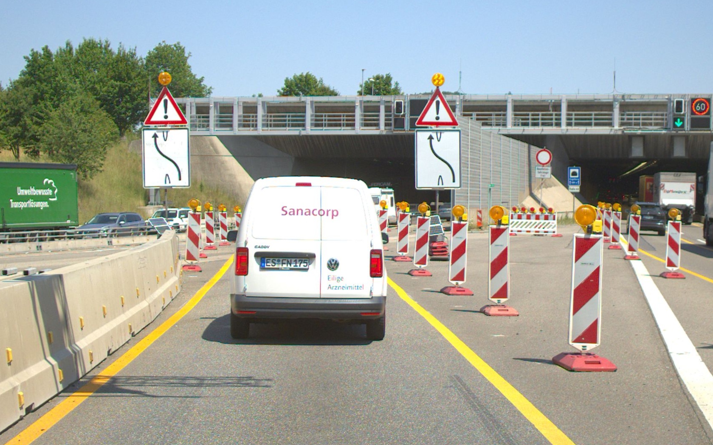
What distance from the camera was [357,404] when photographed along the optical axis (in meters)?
11.2

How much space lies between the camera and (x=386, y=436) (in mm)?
9622

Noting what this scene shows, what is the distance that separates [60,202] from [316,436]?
6581 centimetres

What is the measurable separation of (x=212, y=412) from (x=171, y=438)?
108cm

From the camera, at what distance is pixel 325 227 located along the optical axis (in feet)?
50.4

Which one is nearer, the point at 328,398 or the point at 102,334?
the point at 328,398

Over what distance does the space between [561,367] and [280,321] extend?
11.5 ft

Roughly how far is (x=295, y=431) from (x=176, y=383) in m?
2.75

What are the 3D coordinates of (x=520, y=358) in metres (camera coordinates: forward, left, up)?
(14.54, -1.64, -1.35)

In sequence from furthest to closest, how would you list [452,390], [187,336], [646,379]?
1. [187,336]
2. [646,379]
3. [452,390]

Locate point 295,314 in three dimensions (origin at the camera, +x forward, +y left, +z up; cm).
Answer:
(1528, 64, -96)

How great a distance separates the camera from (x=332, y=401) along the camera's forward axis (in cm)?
1129

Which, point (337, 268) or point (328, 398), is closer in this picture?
point (328, 398)

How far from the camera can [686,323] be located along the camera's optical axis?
19487 mm

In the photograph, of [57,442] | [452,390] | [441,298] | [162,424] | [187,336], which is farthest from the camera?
[441,298]

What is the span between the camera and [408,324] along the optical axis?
729 inches

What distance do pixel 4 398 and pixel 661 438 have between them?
14.1ft

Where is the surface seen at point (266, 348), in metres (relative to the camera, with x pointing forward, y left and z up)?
(15.23, 0.94, -1.32)

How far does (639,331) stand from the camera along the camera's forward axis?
18.0 meters

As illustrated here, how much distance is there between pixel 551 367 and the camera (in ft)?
45.4

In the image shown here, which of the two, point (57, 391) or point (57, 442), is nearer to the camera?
point (57, 442)

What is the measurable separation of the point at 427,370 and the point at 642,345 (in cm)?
377

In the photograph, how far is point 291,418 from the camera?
1034cm
